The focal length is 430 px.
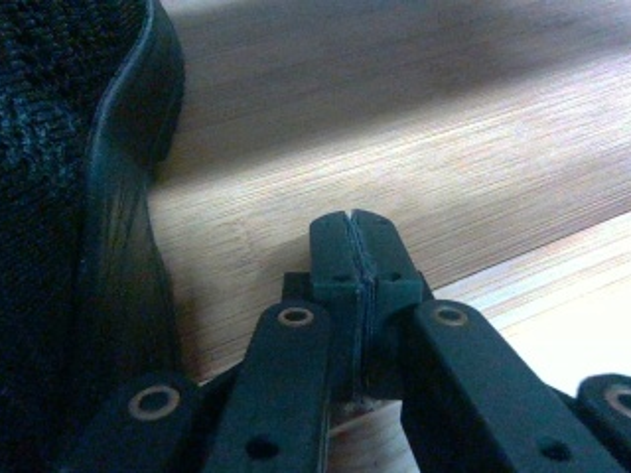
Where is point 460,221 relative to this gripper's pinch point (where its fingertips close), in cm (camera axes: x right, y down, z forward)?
(3.4, -1.2, 1.1)

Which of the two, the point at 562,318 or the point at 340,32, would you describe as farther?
the point at 340,32

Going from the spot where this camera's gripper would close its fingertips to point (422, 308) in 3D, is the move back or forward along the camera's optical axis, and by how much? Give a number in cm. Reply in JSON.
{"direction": "back", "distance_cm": 4.0}

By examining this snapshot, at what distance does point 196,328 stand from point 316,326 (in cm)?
5.0

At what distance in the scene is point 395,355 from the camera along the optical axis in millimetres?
80

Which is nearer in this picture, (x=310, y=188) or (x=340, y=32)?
(x=310, y=188)

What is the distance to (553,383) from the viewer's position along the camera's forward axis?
0.321 feet

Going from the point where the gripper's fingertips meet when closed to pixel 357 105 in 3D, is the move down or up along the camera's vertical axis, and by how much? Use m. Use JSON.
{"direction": "up", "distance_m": 0.054}

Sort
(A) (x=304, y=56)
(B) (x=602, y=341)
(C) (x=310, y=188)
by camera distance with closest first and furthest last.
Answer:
(B) (x=602, y=341), (C) (x=310, y=188), (A) (x=304, y=56)

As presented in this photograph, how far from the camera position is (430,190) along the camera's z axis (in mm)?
131

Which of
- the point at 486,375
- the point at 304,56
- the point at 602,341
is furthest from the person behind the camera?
the point at 304,56

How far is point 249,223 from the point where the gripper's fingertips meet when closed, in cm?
3.1

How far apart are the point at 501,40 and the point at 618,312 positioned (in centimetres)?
11.5

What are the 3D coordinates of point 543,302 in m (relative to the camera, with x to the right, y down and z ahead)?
(0.059, 0.017, 0.112)

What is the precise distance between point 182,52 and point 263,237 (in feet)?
0.303

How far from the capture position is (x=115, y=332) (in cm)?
7.8

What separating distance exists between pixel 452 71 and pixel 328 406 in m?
0.140

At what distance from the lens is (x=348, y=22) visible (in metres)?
0.178

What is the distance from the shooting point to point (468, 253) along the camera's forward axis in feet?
0.391

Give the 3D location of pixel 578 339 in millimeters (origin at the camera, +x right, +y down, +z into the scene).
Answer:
(66, 26, 107)

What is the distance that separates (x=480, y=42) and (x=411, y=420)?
15.3cm

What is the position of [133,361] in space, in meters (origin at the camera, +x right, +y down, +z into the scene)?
(-0.035, 0.024, 0.080)

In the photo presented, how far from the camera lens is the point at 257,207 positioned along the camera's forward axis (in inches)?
5.01

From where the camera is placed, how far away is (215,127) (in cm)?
14.5

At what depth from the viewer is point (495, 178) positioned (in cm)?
13.3

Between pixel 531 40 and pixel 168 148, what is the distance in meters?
0.146
